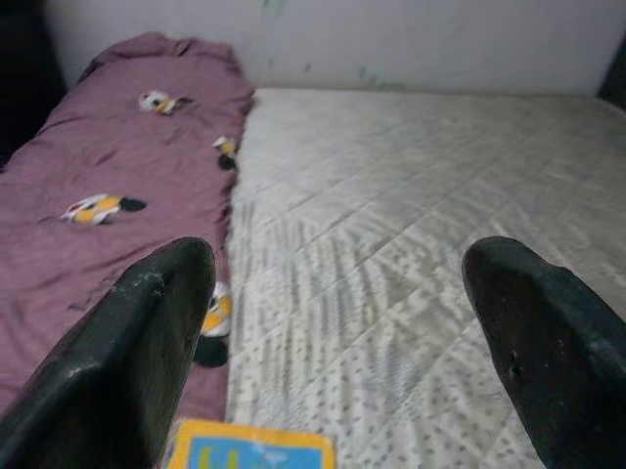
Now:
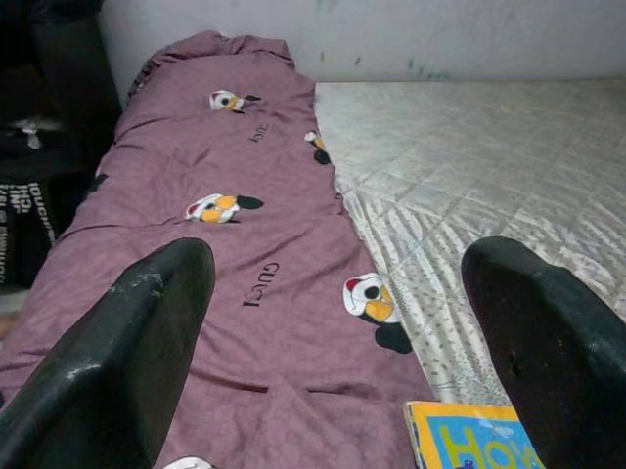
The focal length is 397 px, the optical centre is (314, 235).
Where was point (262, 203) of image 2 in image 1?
[143, 206]
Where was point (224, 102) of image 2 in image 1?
[154, 103]
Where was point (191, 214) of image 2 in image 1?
[67, 214]
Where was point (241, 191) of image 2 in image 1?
[130, 192]
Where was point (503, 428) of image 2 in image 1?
[275, 454]
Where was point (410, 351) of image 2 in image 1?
[220, 366]
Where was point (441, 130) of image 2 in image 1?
[369, 140]
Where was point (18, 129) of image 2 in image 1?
out of view
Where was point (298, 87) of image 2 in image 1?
[234, 91]
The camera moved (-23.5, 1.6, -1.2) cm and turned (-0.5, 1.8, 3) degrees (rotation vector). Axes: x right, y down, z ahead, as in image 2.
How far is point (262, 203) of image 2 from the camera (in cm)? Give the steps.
In image 1: (143, 206)
Lens distortion: small
Without the rotation = (143, 206) rotated by (0.5, -1.8, -3) degrees = (127, 212)
Shift in x = 127 − 262 = -135 px
Pixels from centre = 127 − 314 = -187 px
Depth = (focal length × move right − pixels from centre × move ahead) ÷ shift = (397 × (-23.5) − (-187) × (-1.2)) ÷ (-135) = (-9329.5 − 224.4) ÷ (-135) = -9553.9 ÷ (-135) = 70.8 cm
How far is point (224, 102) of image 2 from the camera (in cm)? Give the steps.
In image 1: (154, 103)
Lens distortion: small
Without the rotation = (154, 103) rotated by (0.5, -1.8, -3) degrees = (132, 106)
Shift in x = 132 − 224 = -92 px
Pixels from centre = 132 − 314 = -182 px
Depth = (focal length × move right − pixels from centre × move ahead) ÷ shift = (397 × (-23.5) − (-182) × (-1.2)) ÷ (-92) = (-9329.5 − 218.4) ÷ (-92) = -9547.9 ÷ (-92) = 103.8 cm
